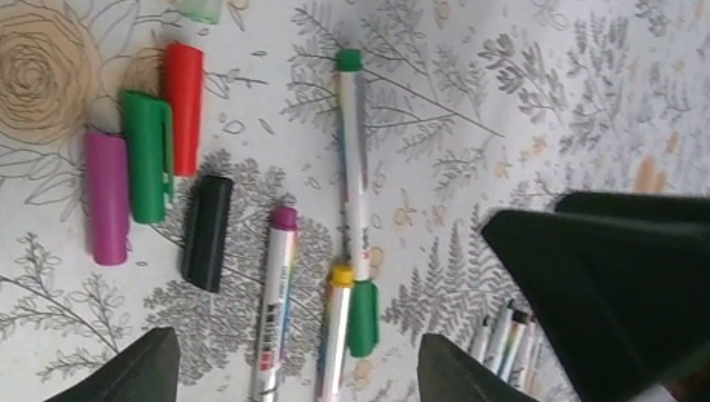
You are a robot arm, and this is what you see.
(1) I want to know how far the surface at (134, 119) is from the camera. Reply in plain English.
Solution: In this image, the depth of the surface at (134, 119) is roughly 20.0 cm.
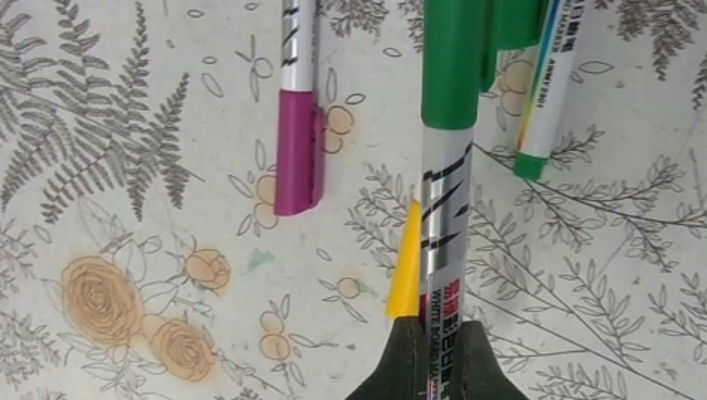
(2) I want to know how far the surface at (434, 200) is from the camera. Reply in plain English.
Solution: In this image, the depth of the surface at (434, 200) is roughly 12.7 cm.
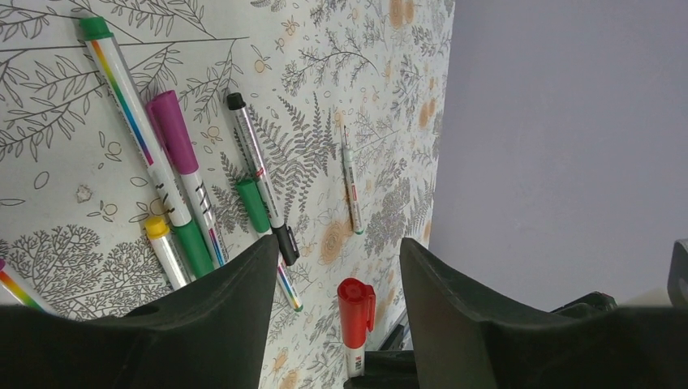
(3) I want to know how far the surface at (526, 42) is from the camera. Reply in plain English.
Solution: In this image, the depth of the surface at (526, 42) is roughly 58.0 cm.
